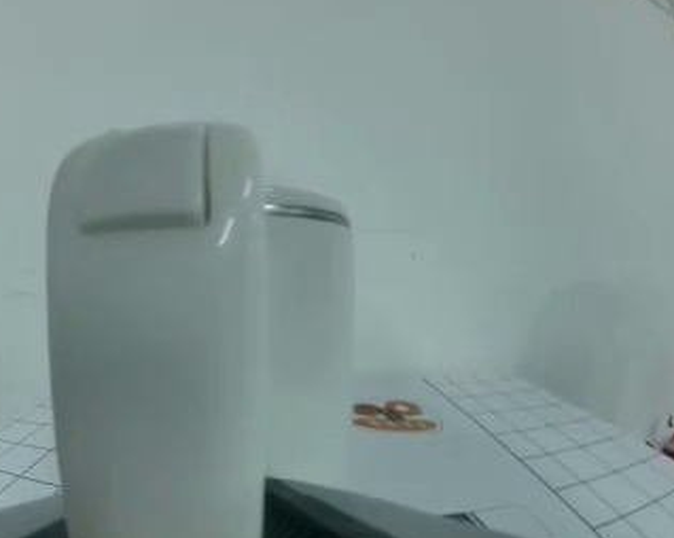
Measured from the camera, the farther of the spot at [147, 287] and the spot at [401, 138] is the spot at [401, 138].
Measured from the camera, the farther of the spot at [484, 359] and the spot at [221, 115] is the spot at [484, 359].
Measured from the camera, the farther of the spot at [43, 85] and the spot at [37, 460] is the spot at [43, 85].
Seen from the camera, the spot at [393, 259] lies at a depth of 690 mm.
